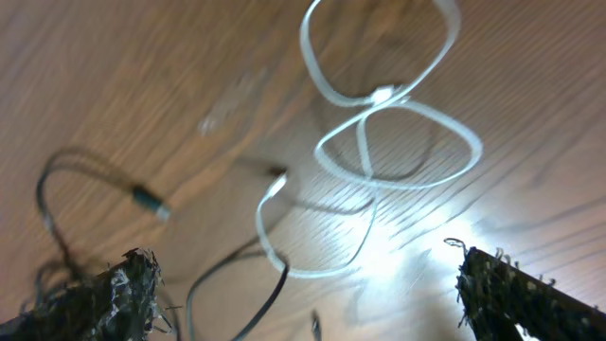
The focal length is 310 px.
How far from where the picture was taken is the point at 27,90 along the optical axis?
29.1 cm

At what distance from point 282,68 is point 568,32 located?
0.207 meters

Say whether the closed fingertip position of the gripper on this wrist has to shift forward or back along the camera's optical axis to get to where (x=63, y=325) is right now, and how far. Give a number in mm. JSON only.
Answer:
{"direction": "back", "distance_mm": 33}

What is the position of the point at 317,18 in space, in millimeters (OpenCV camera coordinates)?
(13, -115, 234)

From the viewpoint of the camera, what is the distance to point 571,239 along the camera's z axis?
27.0 centimetres

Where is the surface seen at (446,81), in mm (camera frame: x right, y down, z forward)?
(114, -68, 238)

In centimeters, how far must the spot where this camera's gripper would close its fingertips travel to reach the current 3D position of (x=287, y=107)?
18.9

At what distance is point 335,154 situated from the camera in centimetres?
27.2

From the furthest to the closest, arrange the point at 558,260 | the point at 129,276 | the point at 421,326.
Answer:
1. the point at 421,326
2. the point at 558,260
3. the point at 129,276

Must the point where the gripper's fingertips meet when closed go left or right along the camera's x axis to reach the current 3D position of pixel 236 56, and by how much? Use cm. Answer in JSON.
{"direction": "left", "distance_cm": 5.3}

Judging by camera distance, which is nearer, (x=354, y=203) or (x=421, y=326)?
(x=354, y=203)

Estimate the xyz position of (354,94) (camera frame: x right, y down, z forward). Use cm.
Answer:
(4.4, -6.1, 25.1)

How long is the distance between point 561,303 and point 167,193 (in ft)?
1.029

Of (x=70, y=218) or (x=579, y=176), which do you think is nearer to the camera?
(x=579, y=176)

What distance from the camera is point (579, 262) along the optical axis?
0.907 feet

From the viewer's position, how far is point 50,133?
0.999ft

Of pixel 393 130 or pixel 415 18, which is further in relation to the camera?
pixel 393 130

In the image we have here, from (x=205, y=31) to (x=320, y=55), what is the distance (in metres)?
0.096

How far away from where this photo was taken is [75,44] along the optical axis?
0.268 m

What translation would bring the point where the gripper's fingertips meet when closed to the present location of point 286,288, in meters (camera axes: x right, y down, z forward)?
(-0.015, 0.095, 0.240)

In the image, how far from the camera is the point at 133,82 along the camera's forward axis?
274 millimetres

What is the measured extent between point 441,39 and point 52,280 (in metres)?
0.506

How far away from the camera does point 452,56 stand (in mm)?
230

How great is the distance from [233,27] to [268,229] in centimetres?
18.7

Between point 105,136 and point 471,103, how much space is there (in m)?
0.330

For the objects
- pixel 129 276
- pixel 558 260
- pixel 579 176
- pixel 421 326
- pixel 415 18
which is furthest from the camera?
pixel 421 326

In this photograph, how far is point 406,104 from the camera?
248 millimetres
